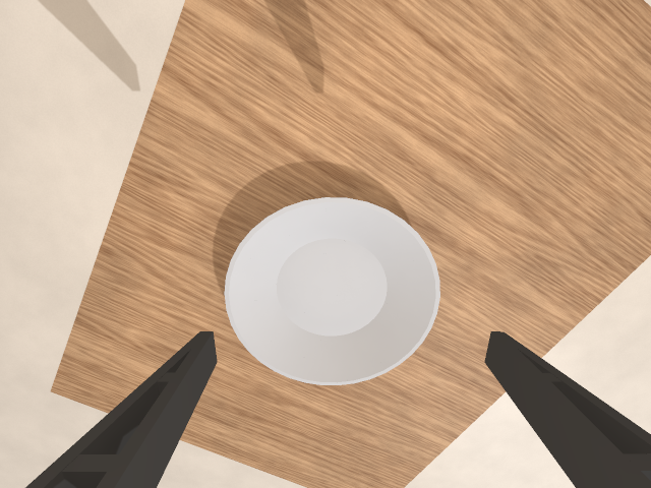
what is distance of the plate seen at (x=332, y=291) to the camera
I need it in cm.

~22 centimeters

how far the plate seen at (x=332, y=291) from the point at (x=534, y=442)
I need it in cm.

~26 centimeters

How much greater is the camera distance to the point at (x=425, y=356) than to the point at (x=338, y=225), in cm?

~5 centimeters

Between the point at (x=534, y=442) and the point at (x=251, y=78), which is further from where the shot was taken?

The point at (x=534, y=442)

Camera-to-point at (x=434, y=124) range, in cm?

~18 centimeters

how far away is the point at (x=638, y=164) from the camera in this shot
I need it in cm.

~19 centimeters

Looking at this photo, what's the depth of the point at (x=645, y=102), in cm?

~18 centimeters

